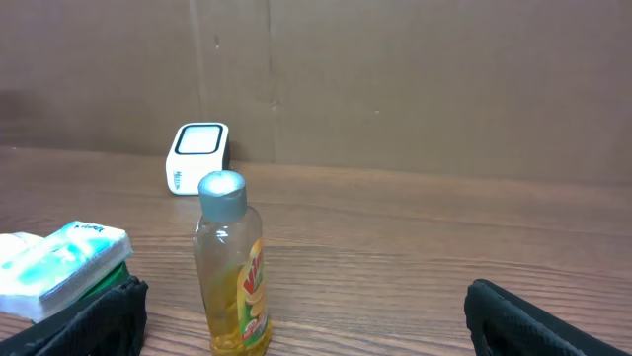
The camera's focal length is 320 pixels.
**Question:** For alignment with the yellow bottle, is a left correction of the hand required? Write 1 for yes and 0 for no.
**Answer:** 1

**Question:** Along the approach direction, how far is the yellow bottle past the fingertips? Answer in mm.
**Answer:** 101 millimetres.

